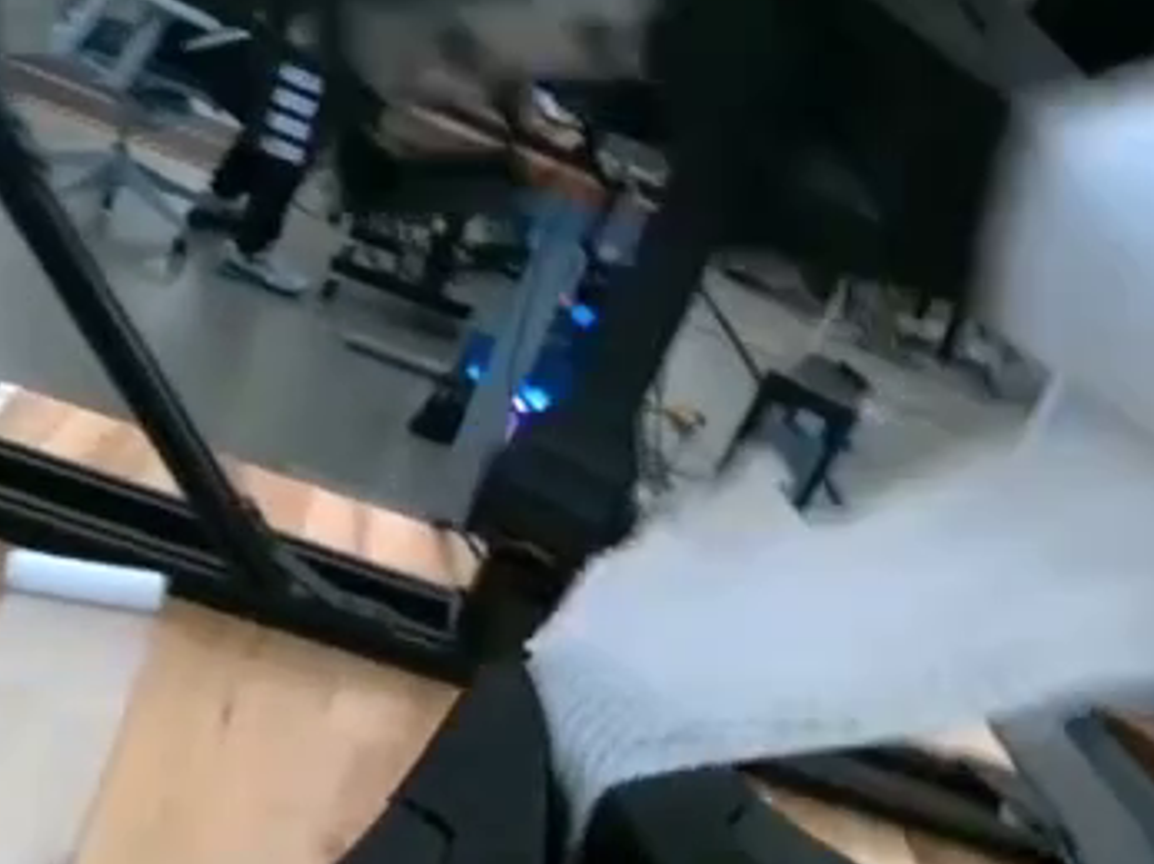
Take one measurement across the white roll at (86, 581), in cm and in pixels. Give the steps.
Actual size ≈ 8.2 cm
Edges: (4, 568), (165, 594)
Apparent size = √((165 - 4)² + (594 - 568)²) = 163 px
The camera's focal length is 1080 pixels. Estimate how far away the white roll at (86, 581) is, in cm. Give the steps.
Depth = focal length · actual size / apparent size = 1080 · 8.2 / 163 = 54.3 cm
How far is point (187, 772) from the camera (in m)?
0.484
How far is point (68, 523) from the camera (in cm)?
59.5
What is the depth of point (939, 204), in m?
0.124
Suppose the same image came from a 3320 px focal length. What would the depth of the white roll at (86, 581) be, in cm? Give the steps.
Depth = focal length · actual size / apparent size = 3320 · 8.2 / 163 = 167.0 cm
